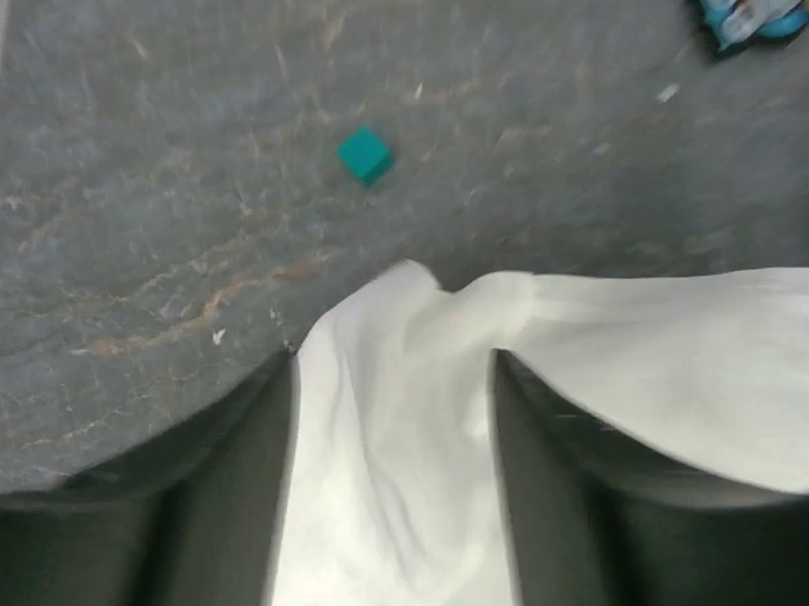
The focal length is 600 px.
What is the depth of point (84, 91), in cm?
41.5
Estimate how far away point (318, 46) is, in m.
0.402
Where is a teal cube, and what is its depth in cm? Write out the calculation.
Location: (365, 155)
Endpoints: (347, 138), (383, 173)
Size in pixels = √((383 - 347)² + (173 - 138)²) = 50 px
Actual size ≈ 3.0 cm
Depth = focal length · actual size / size in pixels = 600 · 3.0 / 50 = 36.0 cm
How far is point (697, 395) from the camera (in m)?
0.327
